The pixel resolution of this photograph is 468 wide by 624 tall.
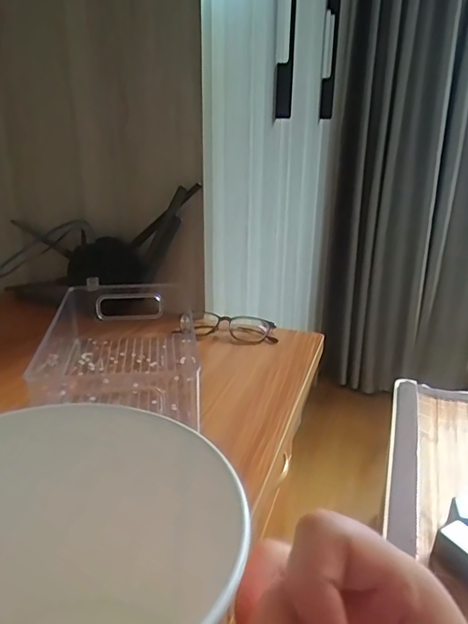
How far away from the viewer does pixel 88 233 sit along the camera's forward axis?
74.1 cm

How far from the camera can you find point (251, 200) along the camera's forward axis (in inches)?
36.28

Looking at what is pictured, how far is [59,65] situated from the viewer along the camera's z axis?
0.689 metres

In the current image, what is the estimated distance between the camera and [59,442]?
267mm

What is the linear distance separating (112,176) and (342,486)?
115.1cm

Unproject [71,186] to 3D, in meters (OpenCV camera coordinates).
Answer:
(-0.245, -0.189, 0.765)

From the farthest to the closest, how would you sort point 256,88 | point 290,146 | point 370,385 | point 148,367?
point 370,385 → point 290,146 → point 256,88 → point 148,367

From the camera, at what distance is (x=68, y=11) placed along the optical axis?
0.656 meters

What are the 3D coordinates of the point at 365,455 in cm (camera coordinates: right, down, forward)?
(41.1, 44.9, 156.8)

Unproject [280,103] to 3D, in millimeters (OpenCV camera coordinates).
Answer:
(88, -393, 964)

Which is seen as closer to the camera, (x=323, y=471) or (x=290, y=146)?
(x=290, y=146)

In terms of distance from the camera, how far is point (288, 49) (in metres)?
0.923

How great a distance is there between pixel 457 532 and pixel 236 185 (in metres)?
0.639

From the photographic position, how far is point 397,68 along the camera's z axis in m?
1.598

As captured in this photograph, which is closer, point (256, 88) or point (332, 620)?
point (332, 620)

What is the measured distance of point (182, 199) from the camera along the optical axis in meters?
0.670

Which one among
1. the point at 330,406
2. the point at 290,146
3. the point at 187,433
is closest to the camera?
the point at 187,433

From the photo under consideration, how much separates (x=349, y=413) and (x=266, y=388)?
1187mm

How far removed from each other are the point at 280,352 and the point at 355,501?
3.286ft

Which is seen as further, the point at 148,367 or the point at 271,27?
the point at 271,27

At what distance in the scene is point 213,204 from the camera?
75.4cm

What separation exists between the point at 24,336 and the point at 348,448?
3.775 ft

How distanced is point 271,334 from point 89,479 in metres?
0.445
